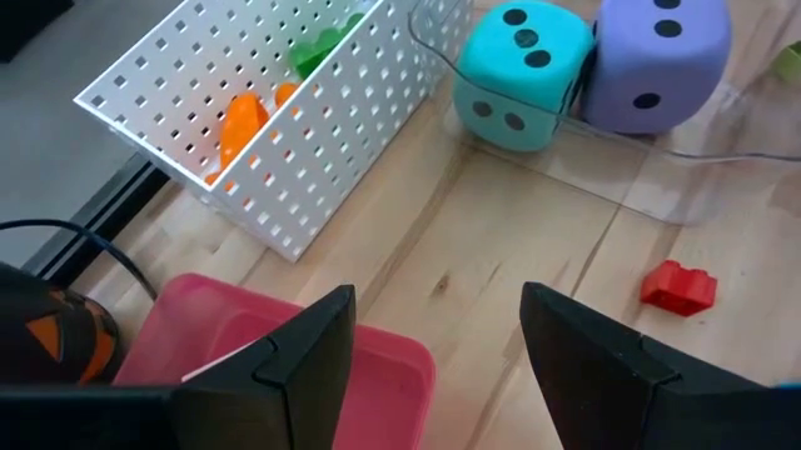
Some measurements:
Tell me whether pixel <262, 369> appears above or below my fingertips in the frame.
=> below
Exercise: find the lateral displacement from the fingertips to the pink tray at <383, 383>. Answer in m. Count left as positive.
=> 0.025
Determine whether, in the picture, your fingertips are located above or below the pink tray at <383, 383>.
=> above
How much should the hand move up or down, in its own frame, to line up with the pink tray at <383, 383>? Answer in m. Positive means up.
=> -0.141
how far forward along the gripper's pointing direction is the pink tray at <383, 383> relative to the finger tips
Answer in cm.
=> 13.1
